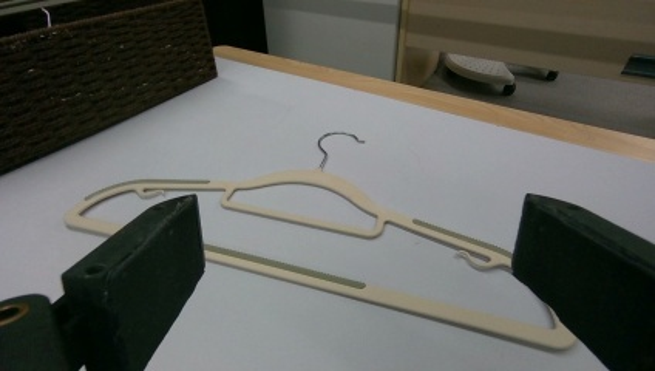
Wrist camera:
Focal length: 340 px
| more distant: the surface at (411, 118) or the surface at (450, 198) | surface at (411, 118) |
| depth reading for the surface at (346, 252) (cm) | 26.8 |
| depth of the surface at (110, 48) (cm) | 40.5 |
| camera range to the surface at (493, 135) (cm) | 38.6 |
| the surface at (413, 289) camera range (cm) | 24.0 |
| the surface at (283, 161) range from camera (cm) | 36.5 |
| measured distance the surface at (493, 135) to the surface at (283, 161) (cm) | 24.3 |
